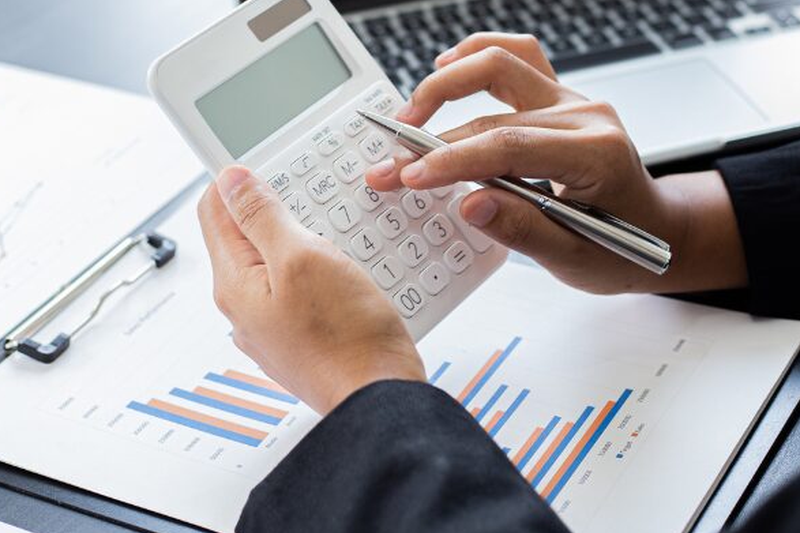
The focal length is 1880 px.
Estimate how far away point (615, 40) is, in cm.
101.2
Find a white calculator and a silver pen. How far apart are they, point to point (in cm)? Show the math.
White calculator: pixel (320, 142), depth ≈ 79.4 cm
Silver pen: pixel (551, 203), depth ≈ 77.8 cm
Offset in the image plane ≈ 10.0 cm
Depth offset = 79.4 − 77.8 = 1.6 cm
Straight-line distance = √(offset in the image plane² + depth offset²) = √(10.0² + 1.6²) = 10.1 cm
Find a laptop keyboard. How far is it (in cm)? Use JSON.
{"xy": [607, 12], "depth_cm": 103.5}
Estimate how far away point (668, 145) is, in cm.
91.1
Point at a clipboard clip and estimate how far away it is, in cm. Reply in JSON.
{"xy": [82, 285], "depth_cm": 85.2}
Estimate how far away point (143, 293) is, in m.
0.850
